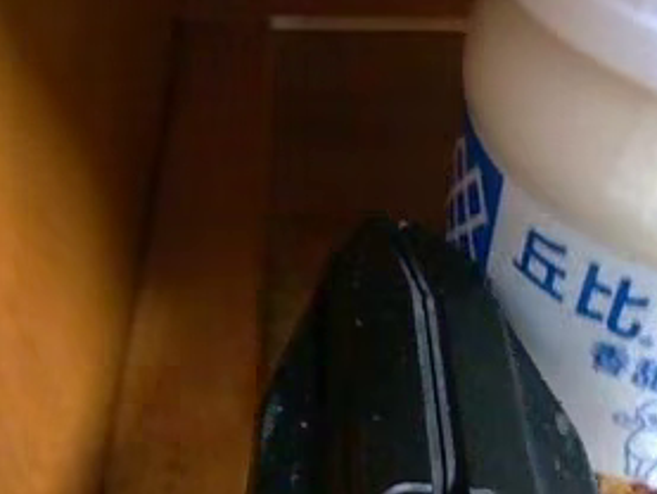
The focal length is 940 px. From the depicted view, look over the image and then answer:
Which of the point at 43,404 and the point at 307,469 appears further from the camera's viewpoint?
the point at 43,404

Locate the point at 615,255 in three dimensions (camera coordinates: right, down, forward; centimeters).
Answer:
(2.6, 0.1, 8.6)

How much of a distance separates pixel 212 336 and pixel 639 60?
8.7cm

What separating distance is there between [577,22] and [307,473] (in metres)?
0.04

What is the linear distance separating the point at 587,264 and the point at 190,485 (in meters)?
0.06

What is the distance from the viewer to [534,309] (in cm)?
9.2

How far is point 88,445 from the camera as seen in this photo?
0.414ft

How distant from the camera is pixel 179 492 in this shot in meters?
0.12

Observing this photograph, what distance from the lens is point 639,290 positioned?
0.09m

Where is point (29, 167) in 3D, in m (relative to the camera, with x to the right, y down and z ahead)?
(-0.031, -0.008, 0.098)

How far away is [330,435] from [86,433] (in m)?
0.06

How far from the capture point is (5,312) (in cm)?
9.6

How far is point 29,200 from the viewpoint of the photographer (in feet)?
0.33

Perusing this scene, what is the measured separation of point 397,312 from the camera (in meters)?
0.08

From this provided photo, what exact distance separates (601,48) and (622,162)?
0.035 ft

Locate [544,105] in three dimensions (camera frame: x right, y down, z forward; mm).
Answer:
(19, -13, 83)

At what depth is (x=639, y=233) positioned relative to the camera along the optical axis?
3.27 inches

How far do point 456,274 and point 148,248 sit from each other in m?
0.08

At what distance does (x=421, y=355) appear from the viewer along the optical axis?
7.9 cm
